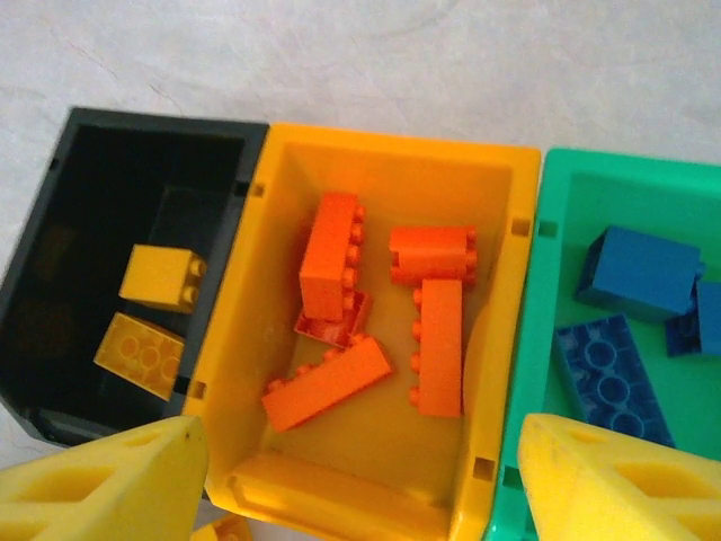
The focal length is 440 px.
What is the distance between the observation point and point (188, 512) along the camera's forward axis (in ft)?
0.28

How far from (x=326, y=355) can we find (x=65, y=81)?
326 mm

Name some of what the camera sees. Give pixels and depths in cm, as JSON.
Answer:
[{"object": "black rectangular bin", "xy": [67, 158], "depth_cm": 23.1}, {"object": "green bin", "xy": [631, 180], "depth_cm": 16.5}]

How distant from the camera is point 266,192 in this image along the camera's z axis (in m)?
0.20

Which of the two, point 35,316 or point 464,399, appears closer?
point 464,399

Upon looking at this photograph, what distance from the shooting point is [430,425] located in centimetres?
22.8

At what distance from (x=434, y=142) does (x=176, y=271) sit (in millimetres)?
157

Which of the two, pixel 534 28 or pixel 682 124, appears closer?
pixel 682 124

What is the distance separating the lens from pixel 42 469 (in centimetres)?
6.8

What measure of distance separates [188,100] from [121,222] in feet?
0.36

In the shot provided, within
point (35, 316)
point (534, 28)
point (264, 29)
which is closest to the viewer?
point (35, 316)

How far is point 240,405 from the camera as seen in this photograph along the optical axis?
202 millimetres

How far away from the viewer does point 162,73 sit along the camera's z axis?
335 mm

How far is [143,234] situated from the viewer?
0.29 m

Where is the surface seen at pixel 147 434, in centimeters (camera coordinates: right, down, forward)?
(-3.8, 3.0, 8.1)

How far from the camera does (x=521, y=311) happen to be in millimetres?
164

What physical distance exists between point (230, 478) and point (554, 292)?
160 millimetres

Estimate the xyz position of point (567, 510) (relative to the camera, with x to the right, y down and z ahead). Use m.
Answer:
(0.036, 0.040, 0.074)
